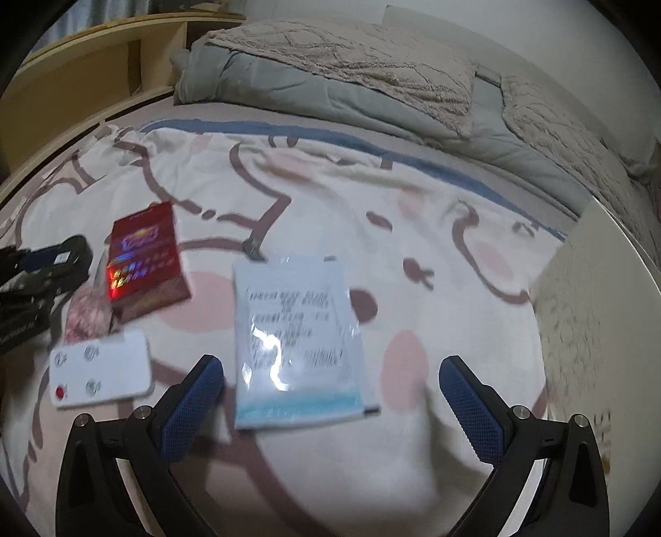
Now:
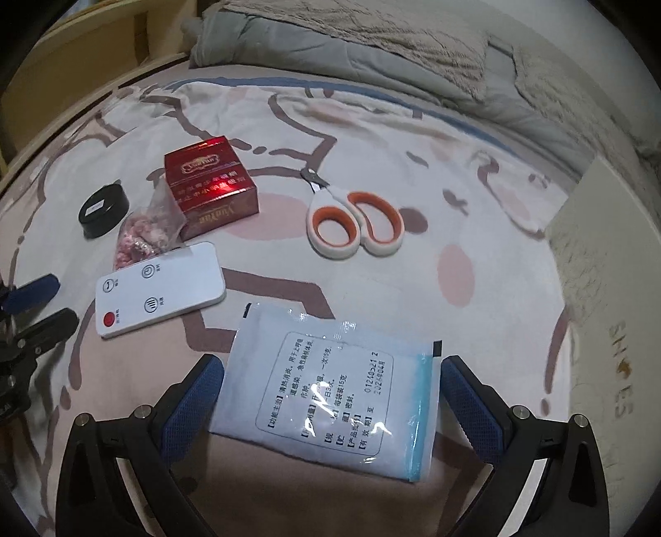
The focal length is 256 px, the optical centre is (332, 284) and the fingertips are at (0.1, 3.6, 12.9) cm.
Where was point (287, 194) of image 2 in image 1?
[223, 273]
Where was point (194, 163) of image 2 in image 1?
[136, 236]
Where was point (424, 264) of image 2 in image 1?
[365, 362]
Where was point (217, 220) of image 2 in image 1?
[150, 304]
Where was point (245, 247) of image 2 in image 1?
[174, 338]
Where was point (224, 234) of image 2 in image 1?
[157, 320]
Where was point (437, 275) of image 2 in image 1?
[380, 375]
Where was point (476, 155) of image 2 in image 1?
[452, 208]
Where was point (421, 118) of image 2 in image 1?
[390, 168]
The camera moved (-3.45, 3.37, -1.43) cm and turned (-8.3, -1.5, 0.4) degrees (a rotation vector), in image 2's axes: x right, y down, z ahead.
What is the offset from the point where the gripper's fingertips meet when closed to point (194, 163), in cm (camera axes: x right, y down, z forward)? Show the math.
Same point in image 1: (136, 236)
Lens distortion: too large to triangulate
Estimated depth ≈ 14.7 cm
Right of the camera ≈ -9.8 cm
Down from the camera ≈ -8.6 cm
From the fingertips = (right, down, depth) − fingertips = (-9.8, -8.6, 14.7) − (0.1, 3.6, 12.9) = (-9.9, -12.2, 1.8) cm
Would closing now pinch that exact spot? no
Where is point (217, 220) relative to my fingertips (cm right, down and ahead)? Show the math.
Same point in image 1: (150, 304)
Lens distortion: too large to triangulate
Estimated depth ≈ 14.0 cm
Right of the camera ≈ -7.0 cm
Down from the camera ≈ -3.8 cm
From the fingertips = (right, down, depth) − fingertips = (-7.0, -3.8, 14.0) − (0.1, 3.6, 12.9) = (-7.1, -7.4, 1.1) cm
Would closing now pinch that exact spot? no
